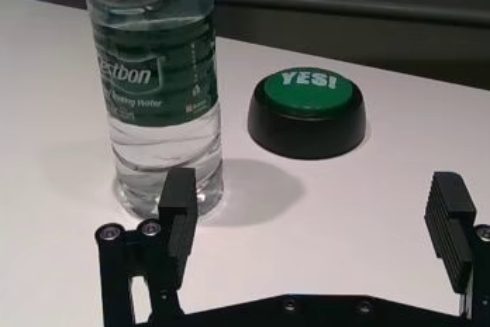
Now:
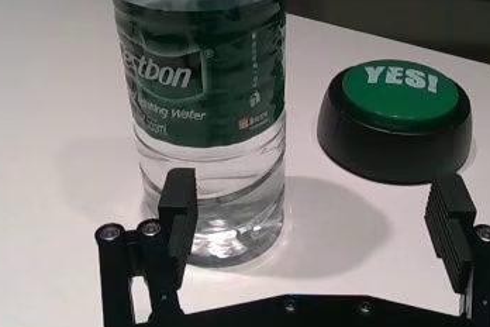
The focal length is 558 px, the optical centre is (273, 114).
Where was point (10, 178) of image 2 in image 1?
[1, 174]
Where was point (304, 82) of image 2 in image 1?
[238, 91]
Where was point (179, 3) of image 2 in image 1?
[141, 26]
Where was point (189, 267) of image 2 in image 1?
hidden
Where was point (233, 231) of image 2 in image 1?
hidden
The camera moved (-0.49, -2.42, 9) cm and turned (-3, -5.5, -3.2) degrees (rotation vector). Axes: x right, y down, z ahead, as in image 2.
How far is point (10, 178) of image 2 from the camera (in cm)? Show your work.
Same point in image 1: (1, 174)
Lens distortion: small
With the camera's turn undone = (1, 174) rotated by (3, 5.5, 3.2) degrees = (63, 130)
Disparity in x = 63 - 10 = 53 px
Pixels from centre = 63 - 273 = -210 px
Depth = (focal length * move right - pixels from centre * move ahead) / disparity = (558 * (-0.49) - (-210) * 9) / 53 = (-273.42 - (-1890)) / 53 = 1616.58 / 53 = 30.5 cm
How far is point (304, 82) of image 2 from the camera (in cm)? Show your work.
Same point in image 1: (238, 91)
Lens distortion: small
With the camera's turn undone = (238, 91) rotated by (3, 5.5, 3.2) degrees = (294, 61)
Disparity in y = 61 - 82 = -21 px
Pixels from centre = 61 - 114 = -53 px
Depth = (focal length * move down - pixels from centre * move ahead) / disparity = (558 * (-2.42) - (-53) * 9) / (-21) = (-1350.36 - (-477)) / (-21) = -873.36 / (-21) = 41.6 cm
